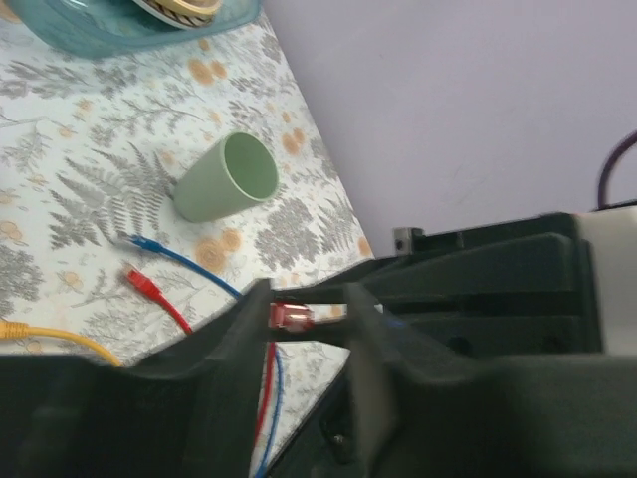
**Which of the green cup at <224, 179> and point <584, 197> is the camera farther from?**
Point <584, 197>

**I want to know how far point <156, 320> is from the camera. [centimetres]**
Approximately 37.9 cm

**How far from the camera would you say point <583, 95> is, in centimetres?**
Approximately 57.0 cm

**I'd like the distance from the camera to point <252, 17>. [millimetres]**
Approximately 535 mm

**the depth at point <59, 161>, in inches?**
Approximately 13.8 in

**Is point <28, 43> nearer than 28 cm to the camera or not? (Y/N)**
N

